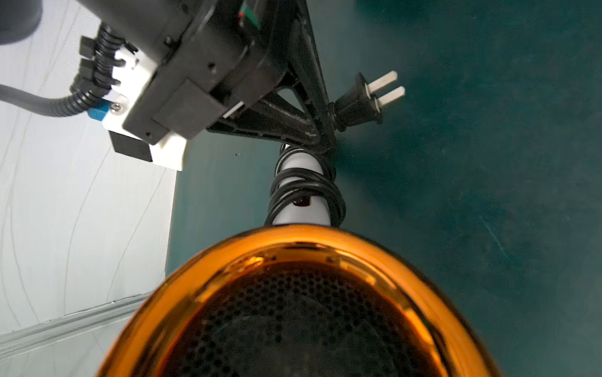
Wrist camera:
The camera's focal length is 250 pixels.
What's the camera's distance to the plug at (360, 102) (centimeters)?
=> I'd estimate 15 centimeters.
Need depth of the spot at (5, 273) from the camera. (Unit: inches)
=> 17 inches.
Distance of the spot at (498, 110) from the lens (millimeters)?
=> 140 millimeters.
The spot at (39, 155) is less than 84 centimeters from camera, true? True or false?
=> True.
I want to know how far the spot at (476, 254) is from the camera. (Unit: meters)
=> 0.15 meters from the camera.
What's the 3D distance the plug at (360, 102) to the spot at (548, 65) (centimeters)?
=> Just about 9 centimeters.
